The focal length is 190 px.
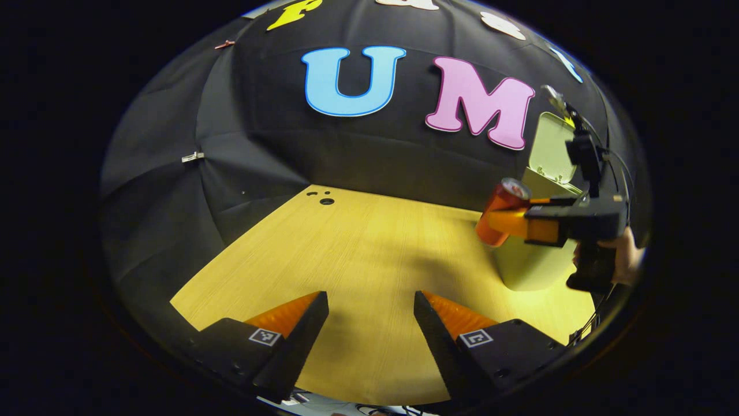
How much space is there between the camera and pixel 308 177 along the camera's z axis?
68.4 cm

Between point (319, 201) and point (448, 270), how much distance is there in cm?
48.4

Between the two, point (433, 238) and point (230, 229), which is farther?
point (230, 229)

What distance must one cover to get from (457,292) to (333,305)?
0.831ft

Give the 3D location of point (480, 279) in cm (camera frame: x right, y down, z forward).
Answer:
(26.4, 18.3, 35.9)

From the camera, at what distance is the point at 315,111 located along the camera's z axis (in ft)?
1.609

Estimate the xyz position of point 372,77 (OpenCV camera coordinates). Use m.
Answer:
(0.007, -0.451, 0.404)

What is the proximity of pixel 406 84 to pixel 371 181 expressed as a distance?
395 mm

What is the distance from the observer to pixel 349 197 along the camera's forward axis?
2.246ft

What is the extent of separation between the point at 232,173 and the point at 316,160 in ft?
1.143

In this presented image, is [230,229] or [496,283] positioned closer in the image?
[496,283]

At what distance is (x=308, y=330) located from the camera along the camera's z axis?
0.315 ft

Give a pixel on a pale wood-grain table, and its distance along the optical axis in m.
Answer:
[369,254], 0.424 m

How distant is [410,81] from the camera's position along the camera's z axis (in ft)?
1.326

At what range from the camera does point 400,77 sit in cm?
40.0

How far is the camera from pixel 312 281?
327 mm

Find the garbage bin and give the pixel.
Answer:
[534,266]

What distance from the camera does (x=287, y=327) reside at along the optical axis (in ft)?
0.281

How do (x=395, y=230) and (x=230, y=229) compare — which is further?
(x=230, y=229)
